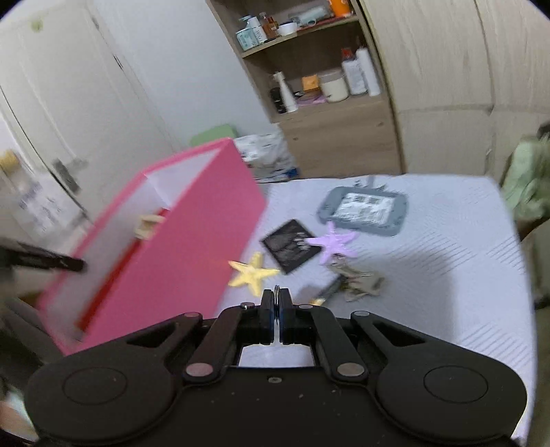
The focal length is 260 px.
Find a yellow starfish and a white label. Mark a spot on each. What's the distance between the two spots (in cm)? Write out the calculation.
Yellow starfish: pixel (253, 273), depth ≈ 25.7 cm
White label: pixel (367, 208), depth ≈ 25.6 cm
Difference across the image ≈ 13.6 cm
Depth difference = 25.7 − 25.6 = 0.1 cm
Distance = √(difference across the image² + depth difference²) = √(13.6² + 0.1²) = 13.6 cm
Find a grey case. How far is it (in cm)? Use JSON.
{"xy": [392, 227], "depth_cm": 22.5}
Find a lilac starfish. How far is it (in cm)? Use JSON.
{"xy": [333, 242], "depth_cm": 24.3}
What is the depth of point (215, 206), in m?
0.256
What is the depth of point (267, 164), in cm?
122.7
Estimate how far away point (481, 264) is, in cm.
16.2
